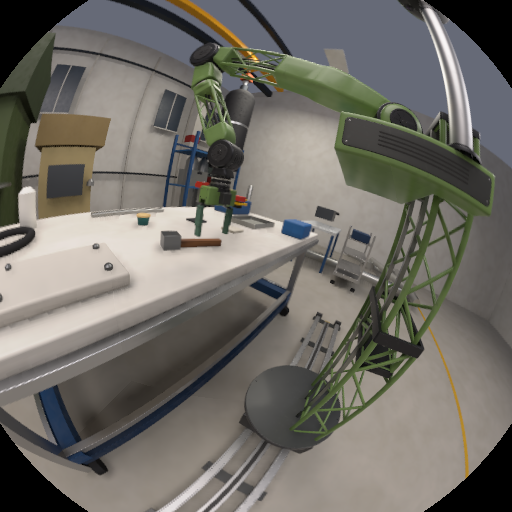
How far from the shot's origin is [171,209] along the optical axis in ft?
4.08

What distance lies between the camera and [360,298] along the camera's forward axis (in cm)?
247.7

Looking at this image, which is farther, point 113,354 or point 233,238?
point 233,238

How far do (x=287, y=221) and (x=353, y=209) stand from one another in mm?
4476

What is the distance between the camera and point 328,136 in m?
4.49

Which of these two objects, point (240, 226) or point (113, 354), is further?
point (240, 226)

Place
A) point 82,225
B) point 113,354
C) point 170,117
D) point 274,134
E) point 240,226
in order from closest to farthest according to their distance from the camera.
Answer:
point 113,354 → point 82,225 → point 240,226 → point 170,117 → point 274,134

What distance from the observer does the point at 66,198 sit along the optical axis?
118.8 centimetres

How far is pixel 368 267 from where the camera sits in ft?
13.41

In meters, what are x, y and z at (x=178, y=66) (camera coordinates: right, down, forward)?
(-2.438, -5.961, 3.194)

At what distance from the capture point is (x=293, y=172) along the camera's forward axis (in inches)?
209.77

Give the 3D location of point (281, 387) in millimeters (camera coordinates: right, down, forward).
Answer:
(127, 653, 749)

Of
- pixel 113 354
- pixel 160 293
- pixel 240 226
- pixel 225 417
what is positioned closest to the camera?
pixel 113 354

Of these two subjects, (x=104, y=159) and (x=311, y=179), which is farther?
(x=311, y=179)

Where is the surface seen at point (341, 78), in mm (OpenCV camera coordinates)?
(223, -464, 283)

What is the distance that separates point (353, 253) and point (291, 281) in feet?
5.15

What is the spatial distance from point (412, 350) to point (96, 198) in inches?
227.95

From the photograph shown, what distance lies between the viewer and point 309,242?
137.8 centimetres

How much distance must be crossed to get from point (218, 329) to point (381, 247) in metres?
4.99

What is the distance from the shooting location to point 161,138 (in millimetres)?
4299

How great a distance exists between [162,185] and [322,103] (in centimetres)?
599.0

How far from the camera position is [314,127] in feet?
15.15

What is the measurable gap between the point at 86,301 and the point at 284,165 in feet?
20.08
